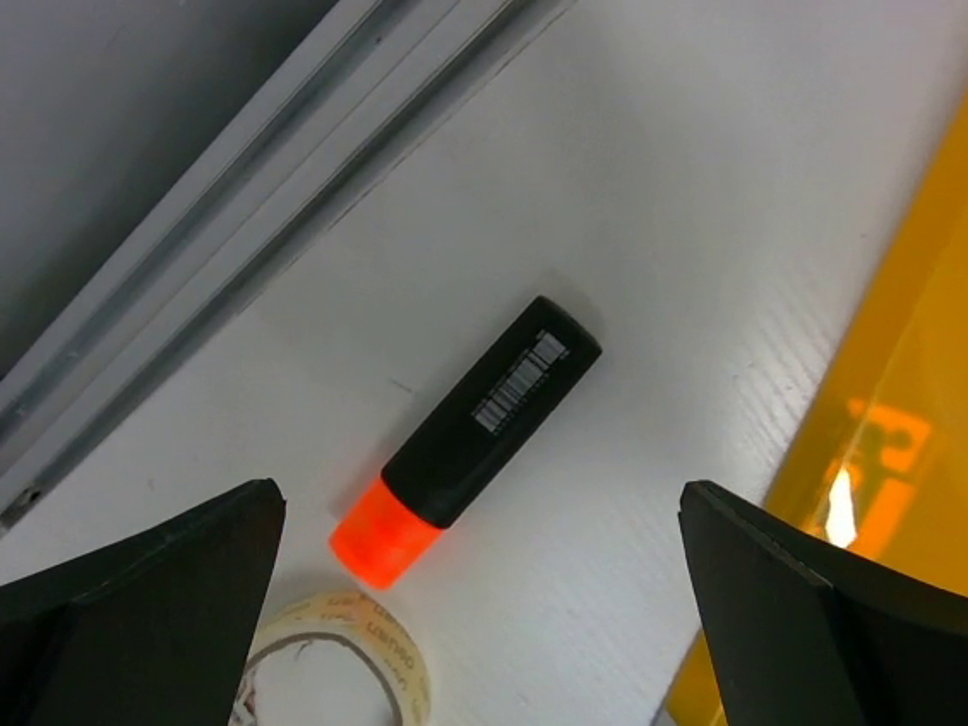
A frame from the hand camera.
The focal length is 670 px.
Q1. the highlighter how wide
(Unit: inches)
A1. 1.0

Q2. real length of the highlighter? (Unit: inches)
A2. 4.2

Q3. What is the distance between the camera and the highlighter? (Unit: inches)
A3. 7.6

